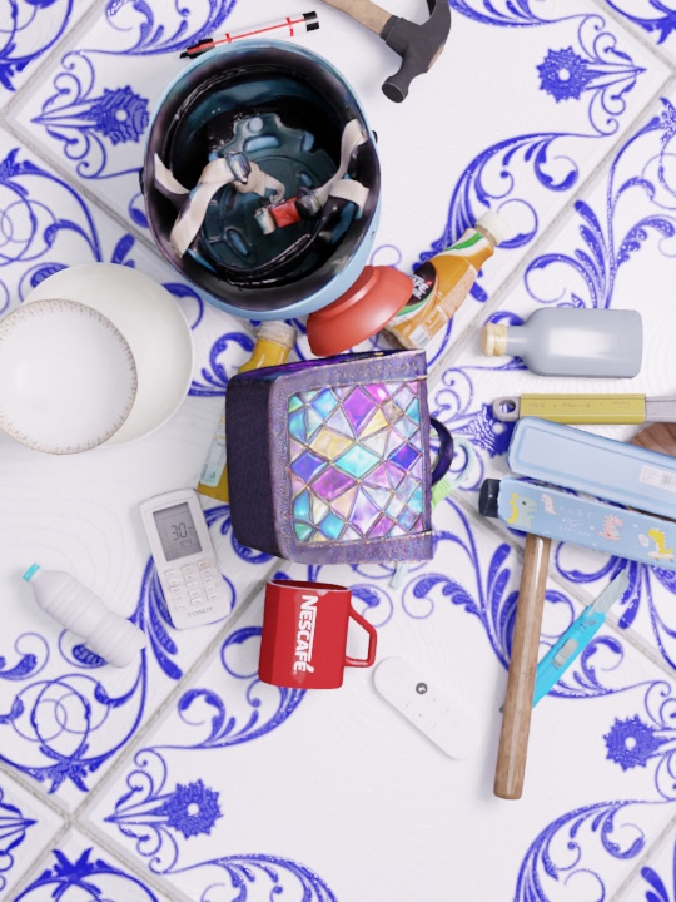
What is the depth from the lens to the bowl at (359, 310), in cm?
112.1
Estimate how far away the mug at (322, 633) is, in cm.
114.2
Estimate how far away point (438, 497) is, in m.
1.171
